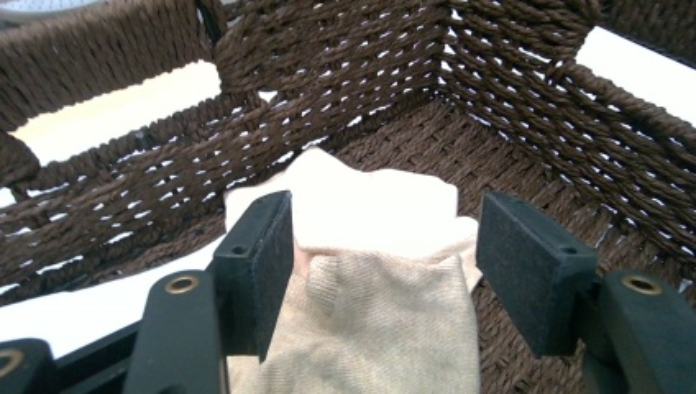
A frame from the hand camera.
Camera-to-beige sock at (386, 327) range, in centimetres?
13.1 cm.
How far does the surface at (214, 224) lie from the point of view of this shot, in centimetres?
19.4 cm.
Distance of the surface at (145, 219) from the lens, in centimetres?
18.1 cm.
what is distance between the beige sock at (386, 327) and the surface at (137, 173)
Give it in centimetres.
12.7 cm.
Report the depth value at the surface at (266, 158). Give it in centimetres.
20.1 cm.
